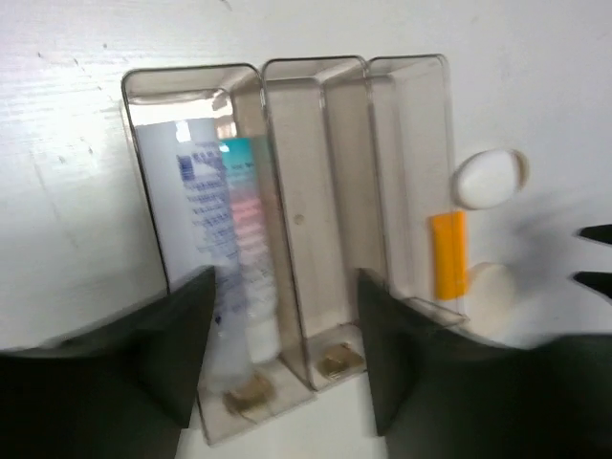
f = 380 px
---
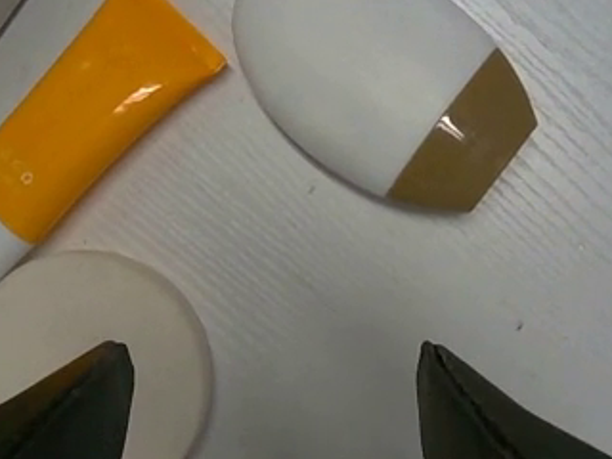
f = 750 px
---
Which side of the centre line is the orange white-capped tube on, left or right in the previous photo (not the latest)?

right

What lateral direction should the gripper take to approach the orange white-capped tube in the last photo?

left

